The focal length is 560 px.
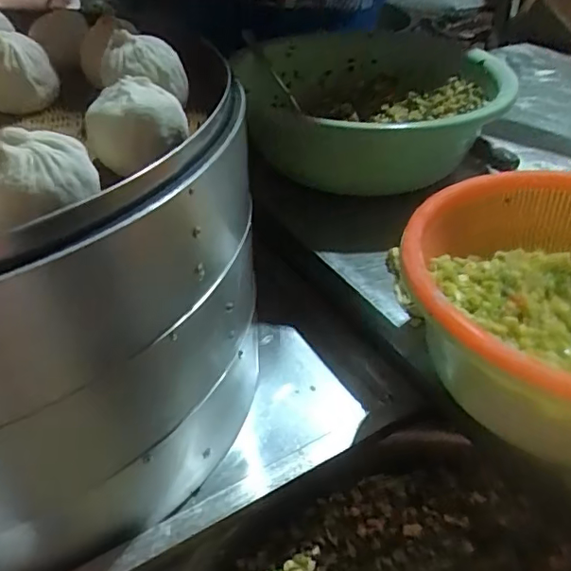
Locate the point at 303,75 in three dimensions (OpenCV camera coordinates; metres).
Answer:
(0.027, -0.310, 0.830)

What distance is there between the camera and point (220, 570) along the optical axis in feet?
1.555

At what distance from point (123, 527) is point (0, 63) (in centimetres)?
38.5

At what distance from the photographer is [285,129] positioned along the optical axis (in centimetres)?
55.6

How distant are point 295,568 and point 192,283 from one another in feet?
0.890

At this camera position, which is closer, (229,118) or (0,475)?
(0,475)

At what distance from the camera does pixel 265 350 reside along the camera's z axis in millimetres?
619

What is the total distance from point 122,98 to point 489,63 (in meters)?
0.538

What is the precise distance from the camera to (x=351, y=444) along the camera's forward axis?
0.485 metres

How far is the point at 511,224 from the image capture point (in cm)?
51.0

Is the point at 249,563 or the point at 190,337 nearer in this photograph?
the point at 190,337

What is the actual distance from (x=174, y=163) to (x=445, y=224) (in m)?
0.244

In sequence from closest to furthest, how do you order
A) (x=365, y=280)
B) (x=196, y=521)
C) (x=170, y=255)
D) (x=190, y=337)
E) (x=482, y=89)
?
(x=170, y=255) → (x=190, y=337) → (x=196, y=521) → (x=365, y=280) → (x=482, y=89)

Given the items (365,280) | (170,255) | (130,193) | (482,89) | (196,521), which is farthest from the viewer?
(482,89)

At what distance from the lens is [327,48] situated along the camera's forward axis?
0.815 meters

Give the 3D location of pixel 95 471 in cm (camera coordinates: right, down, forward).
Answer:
(-12.7, 12.4, 37.6)

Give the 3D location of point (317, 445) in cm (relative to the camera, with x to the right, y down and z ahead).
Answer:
(2.7, 13.9, 48.7)

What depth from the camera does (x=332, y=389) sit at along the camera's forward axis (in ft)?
1.820

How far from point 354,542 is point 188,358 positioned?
0.811 ft

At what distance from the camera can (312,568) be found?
0.482 m

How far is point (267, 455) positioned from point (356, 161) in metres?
0.338

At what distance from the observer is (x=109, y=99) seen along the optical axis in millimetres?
368
